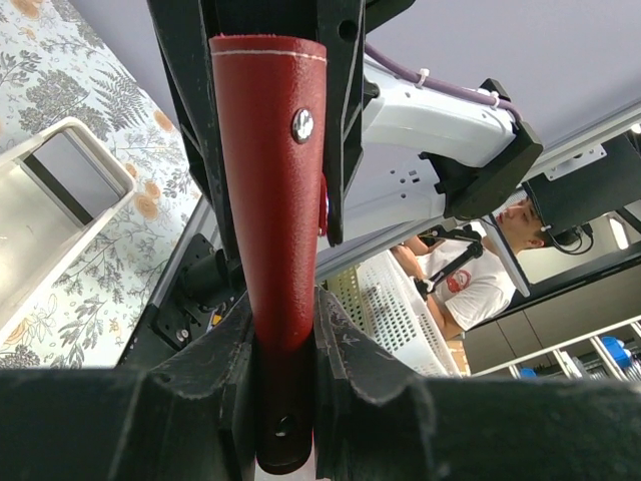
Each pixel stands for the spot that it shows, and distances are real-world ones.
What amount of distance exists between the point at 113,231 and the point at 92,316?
0.118m

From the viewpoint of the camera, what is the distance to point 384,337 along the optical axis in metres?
0.815

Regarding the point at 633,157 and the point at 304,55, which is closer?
the point at 304,55

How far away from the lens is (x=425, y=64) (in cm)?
70.5

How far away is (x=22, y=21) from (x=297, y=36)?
1.777 feet

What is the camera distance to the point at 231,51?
7.9cm

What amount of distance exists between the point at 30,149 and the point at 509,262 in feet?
3.178

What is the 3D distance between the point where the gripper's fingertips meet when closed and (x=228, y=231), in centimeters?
3.2

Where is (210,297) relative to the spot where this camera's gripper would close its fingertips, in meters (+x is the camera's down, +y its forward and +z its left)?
(0.051, 0.384, 0.127)

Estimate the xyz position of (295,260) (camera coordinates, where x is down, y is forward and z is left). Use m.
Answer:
(0.004, 0.097, 0.006)

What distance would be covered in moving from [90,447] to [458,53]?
2.536 feet

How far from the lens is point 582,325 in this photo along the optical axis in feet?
14.150

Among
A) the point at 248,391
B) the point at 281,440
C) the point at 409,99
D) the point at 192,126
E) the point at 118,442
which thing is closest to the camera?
the point at 118,442

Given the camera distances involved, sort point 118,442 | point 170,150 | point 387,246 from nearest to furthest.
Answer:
point 118,442 < point 170,150 < point 387,246

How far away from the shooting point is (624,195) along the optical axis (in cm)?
87.8

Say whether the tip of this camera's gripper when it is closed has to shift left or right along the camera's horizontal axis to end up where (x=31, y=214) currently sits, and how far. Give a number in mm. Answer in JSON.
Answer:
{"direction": "left", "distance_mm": 269}

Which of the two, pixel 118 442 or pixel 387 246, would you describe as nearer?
pixel 118 442

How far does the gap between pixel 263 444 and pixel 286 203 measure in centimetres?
6.5

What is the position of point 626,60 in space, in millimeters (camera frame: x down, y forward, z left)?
(-288, 717, -490)

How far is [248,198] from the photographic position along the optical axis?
0.295ft

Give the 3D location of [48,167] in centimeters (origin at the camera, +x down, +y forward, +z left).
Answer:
(-7.4, 41.9, 27.6)

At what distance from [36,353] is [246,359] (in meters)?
0.349

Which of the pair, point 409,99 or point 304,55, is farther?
point 409,99

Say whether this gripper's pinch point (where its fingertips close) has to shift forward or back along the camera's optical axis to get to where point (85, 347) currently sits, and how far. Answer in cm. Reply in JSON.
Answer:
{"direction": "forward", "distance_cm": 23.8}

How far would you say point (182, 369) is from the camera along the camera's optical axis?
0.076 metres

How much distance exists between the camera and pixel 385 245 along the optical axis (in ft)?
2.735

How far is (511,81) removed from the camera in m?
0.732
